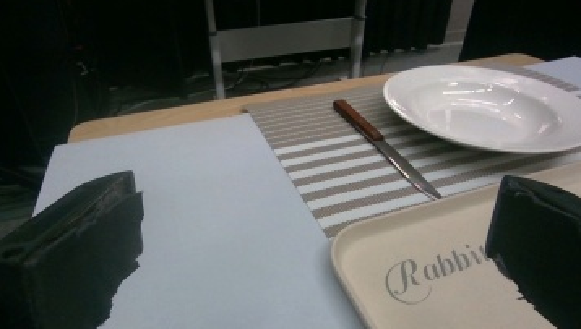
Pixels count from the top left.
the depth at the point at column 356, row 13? I'd say 179.3 cm.
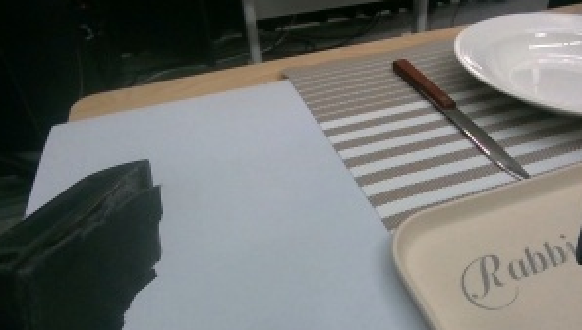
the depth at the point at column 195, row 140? I'd say 36.5 cm.
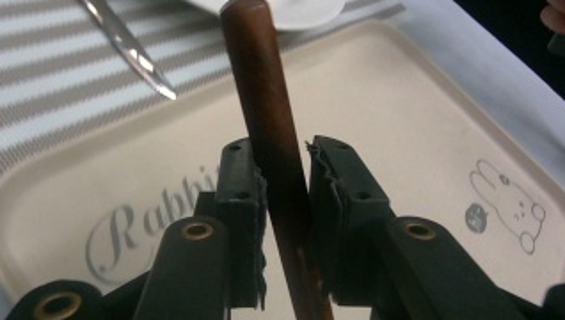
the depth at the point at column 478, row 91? I'd say 42.9 cm.
